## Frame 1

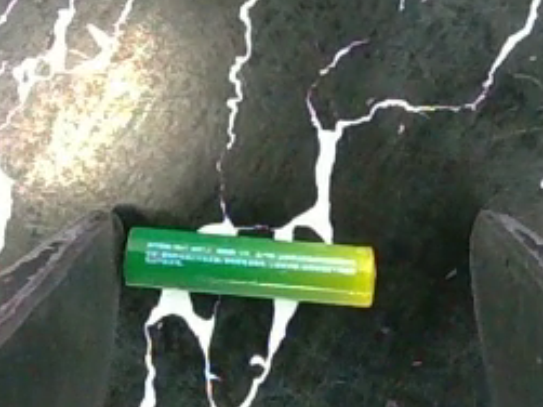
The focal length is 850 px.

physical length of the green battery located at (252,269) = 1.7 inches
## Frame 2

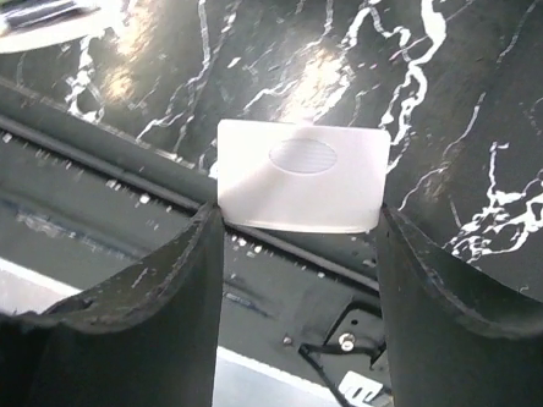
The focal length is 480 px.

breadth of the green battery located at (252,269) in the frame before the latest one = 0.4 inches
